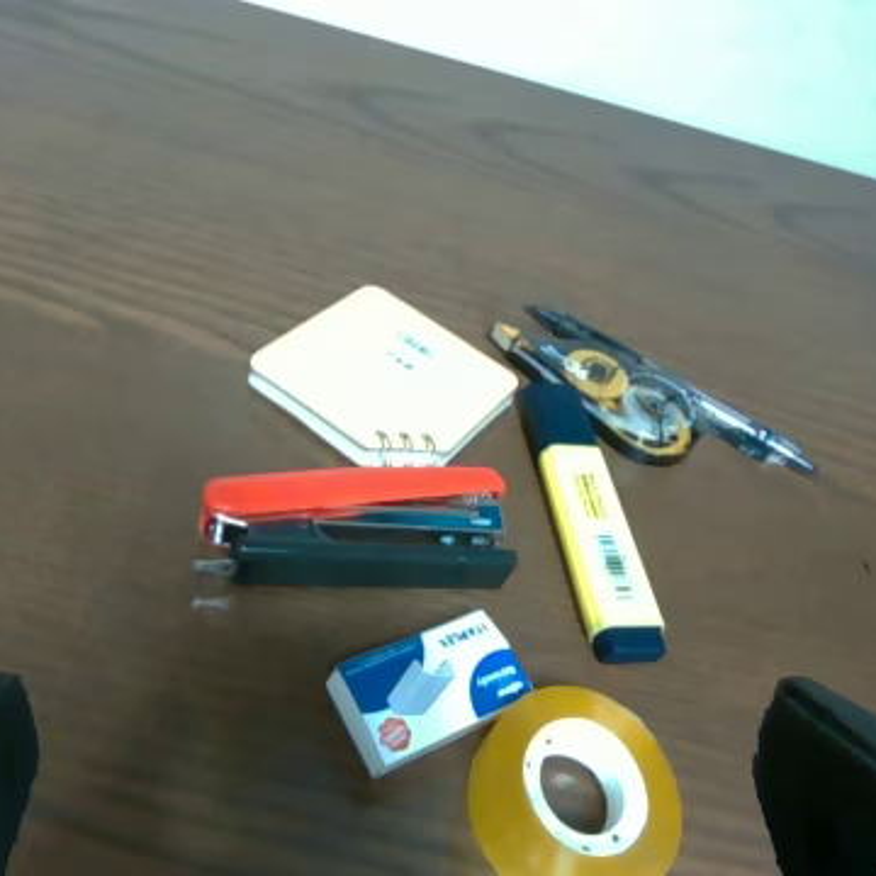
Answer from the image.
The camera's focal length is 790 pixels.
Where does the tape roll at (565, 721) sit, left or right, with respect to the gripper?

right

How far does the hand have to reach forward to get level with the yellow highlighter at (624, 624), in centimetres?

13.0 cm

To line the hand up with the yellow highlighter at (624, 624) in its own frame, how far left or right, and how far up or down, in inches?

right 3.0 in / down 3.6 in

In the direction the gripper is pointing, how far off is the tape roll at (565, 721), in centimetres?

9.3 cm

